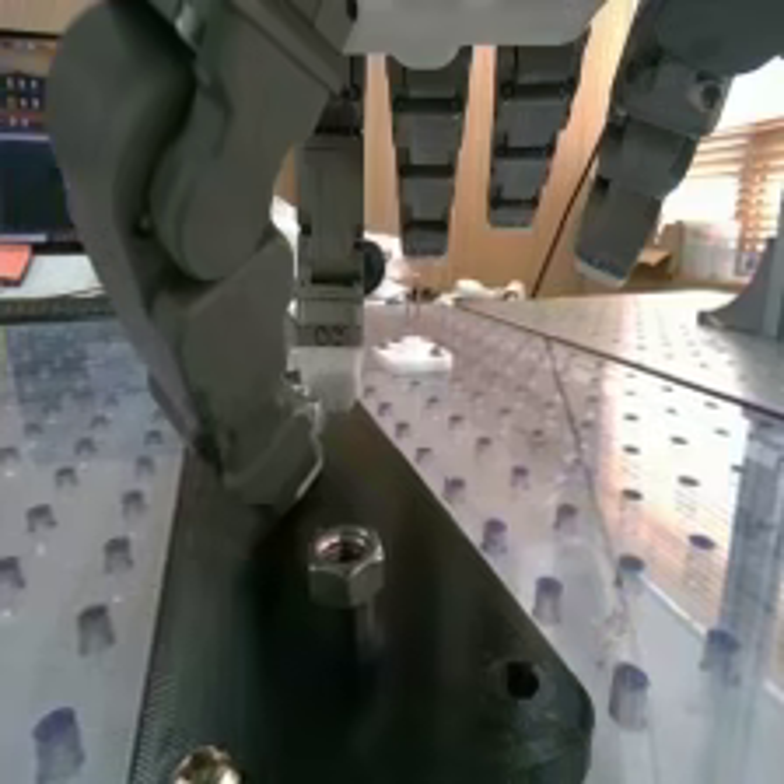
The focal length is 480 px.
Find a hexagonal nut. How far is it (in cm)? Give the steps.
Location: (351, 572)
Opposite edges: (309, 567), (383, 567)
Size in pixels = 383 − 309 = 74 px
Real size ≈ 1.3 cm
Depth = focal length × real size / size in pixels = 480 × 1.3 / 74 = 8.4 cm
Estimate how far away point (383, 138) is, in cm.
267.5
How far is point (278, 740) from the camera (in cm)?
7.1
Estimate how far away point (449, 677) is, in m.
0.082
